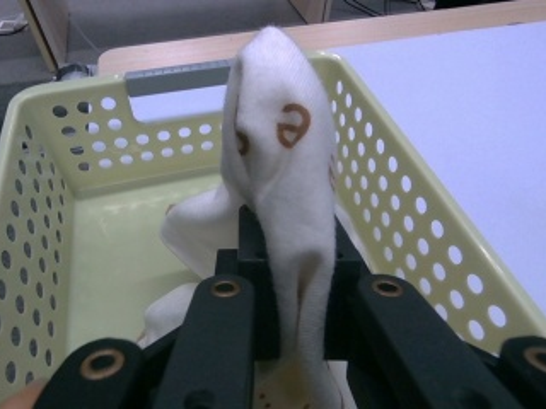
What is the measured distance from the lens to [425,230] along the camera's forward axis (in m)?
0.192

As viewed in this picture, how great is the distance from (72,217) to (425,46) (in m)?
0.411

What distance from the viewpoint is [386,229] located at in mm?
226

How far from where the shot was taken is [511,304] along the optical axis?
0.150m

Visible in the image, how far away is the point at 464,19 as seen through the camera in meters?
0.528

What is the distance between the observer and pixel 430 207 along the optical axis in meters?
0.186

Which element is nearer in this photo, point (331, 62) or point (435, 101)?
point (331, 62)

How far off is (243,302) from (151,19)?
213.7 centimetres

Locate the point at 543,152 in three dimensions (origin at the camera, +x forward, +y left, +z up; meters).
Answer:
(0.328, -0.231, 0.045)

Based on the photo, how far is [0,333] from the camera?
0.141m

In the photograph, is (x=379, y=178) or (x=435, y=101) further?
(x=435, y=101)

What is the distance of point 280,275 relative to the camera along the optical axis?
80 millimetres

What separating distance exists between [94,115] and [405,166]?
0.633ft

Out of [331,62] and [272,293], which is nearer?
[272,293]

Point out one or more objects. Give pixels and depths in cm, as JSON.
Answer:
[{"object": "pale yellow perforated basket", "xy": [45, 196], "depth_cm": 21.3}, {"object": "white sock", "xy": [287, 171], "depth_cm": 7.9}]

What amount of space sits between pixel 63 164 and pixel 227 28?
5.933 feet

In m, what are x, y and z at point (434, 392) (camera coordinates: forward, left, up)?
(0.049, -0.021, -0.025)

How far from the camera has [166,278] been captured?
0.752 feet
